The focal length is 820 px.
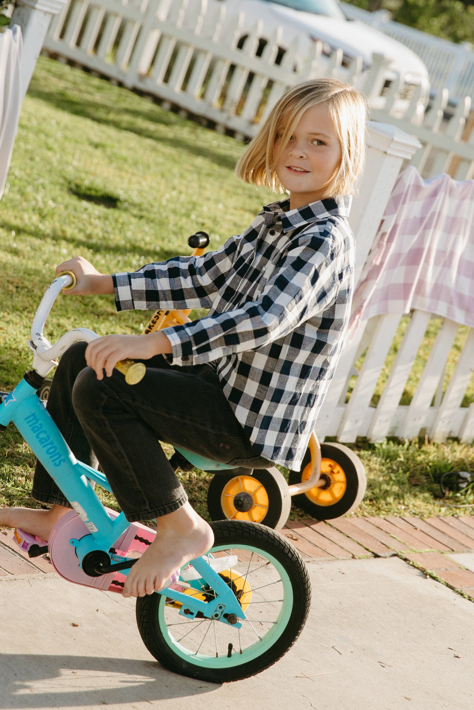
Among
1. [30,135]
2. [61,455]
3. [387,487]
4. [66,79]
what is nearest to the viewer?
[61,455]

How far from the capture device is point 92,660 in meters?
2.40

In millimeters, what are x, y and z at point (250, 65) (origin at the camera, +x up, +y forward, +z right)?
(3547, 10044, 163)

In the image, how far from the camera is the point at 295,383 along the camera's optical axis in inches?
88.0

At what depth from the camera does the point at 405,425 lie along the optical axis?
4730 millimetres

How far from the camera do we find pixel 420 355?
19.4 feet

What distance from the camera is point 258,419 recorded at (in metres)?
2.23

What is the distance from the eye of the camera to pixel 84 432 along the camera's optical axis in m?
2.25

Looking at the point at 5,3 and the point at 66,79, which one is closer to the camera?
the point at 5,3

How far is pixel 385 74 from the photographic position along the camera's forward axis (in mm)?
10527

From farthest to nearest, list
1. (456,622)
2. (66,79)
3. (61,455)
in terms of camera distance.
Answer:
(66,79) > (456,622) > (61,455)

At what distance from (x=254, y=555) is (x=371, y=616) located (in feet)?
2.73

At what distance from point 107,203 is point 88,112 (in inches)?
110

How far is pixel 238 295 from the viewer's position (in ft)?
7.93

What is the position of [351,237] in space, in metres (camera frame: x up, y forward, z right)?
(0.33, 2.27, 0.32)

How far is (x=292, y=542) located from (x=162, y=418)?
1460 millimetres

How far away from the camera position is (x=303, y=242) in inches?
86.2

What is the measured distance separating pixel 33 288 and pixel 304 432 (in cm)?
283

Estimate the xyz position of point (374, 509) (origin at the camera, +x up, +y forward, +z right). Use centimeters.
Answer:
(-76, 401, 67)

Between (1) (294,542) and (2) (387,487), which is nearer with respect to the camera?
(1) (294,542)

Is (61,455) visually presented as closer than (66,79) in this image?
Yes

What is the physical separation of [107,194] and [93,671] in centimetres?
487

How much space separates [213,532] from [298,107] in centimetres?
122
